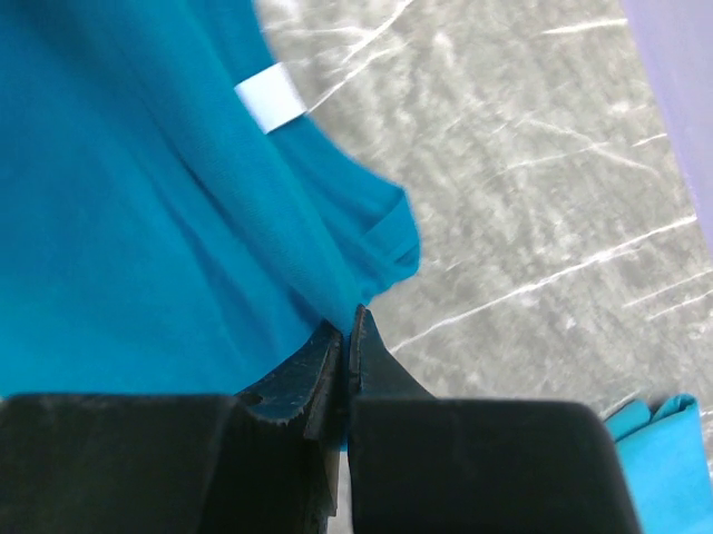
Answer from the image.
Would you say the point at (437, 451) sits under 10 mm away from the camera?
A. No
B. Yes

A. No

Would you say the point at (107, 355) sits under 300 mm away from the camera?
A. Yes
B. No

A. Yes

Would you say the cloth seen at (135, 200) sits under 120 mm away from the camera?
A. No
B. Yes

A. No

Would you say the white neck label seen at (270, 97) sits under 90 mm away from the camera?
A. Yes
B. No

B. No

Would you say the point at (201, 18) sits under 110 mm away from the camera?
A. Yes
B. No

B. No

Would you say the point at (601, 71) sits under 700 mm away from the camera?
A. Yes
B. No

A. Yes

